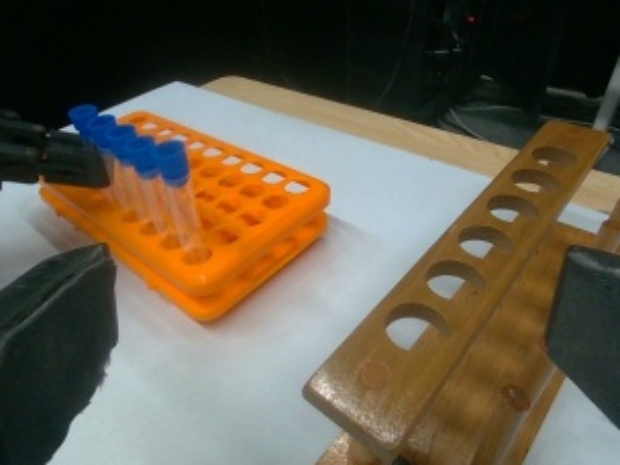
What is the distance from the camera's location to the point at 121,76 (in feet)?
4.132

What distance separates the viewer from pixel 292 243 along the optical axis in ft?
0.996

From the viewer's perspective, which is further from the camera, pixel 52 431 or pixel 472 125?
pixel 472 125

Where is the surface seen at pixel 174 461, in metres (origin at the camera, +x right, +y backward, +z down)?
(-0.066, -0.211, 0.112)

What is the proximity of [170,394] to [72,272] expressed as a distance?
0.190 metres

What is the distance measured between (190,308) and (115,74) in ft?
3.947

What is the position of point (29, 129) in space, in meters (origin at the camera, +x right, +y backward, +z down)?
(-0.177, -0.270, -0.065)

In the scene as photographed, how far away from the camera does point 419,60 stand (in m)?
1.555

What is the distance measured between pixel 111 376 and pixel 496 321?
222mm

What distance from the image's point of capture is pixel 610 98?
1.440 meters

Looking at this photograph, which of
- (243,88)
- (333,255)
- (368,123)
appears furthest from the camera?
(243,88)

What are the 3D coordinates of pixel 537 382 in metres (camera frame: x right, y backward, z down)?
(0.089, -0.177, 0.059)

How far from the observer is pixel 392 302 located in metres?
0.173

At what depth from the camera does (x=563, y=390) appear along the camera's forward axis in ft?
0.765

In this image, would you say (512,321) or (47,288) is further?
(512,321)

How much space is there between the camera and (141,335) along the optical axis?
0.894 ft

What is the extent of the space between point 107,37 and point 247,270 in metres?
1.182

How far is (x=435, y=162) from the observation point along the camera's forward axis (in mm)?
416

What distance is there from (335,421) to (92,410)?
0.160 meters

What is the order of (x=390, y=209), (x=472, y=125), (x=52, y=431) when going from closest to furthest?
(x=52, y=431), (x=390, y=209), (x=472, y=125)

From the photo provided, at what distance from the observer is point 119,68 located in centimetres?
124.8

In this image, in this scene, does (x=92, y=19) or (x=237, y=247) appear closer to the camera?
(x=237, y=247)
